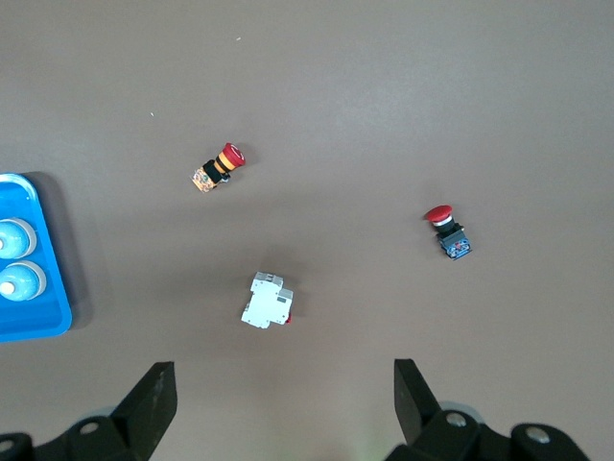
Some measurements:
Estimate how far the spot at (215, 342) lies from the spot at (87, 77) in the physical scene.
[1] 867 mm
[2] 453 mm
[2] 453 mm
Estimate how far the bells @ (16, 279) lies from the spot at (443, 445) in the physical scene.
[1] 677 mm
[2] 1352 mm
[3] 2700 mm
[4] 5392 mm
[1] 677 mm
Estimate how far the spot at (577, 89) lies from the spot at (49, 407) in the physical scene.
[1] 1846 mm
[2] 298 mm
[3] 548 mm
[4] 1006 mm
[4] 1006 mm
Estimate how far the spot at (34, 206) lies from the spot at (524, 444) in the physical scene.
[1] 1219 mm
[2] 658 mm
[2] 658 mm
